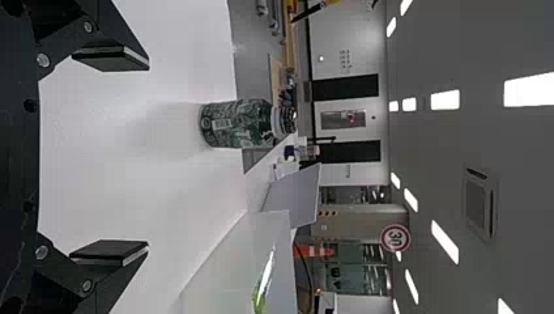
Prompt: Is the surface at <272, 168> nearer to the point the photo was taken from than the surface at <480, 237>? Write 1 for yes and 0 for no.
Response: 1

